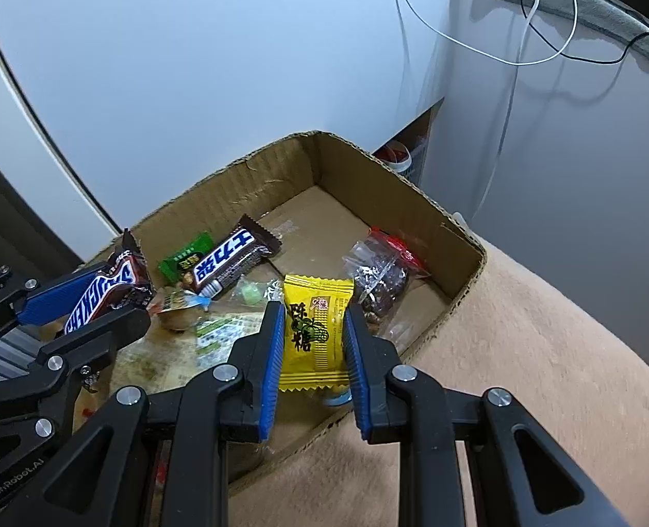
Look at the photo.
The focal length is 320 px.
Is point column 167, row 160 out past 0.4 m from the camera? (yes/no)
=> No
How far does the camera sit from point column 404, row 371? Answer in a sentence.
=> From the look of it, point column 404, row 371 is 0.082 m from the camera.
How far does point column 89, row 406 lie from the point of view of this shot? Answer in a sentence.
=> From the lens, point column 89, row 406 is about 0.161 m away.
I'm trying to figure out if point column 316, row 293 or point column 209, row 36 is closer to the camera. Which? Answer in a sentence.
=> Of point column 209, row 36 and point column 316, row 293, the one nearer the lens is point column 316, row 293.
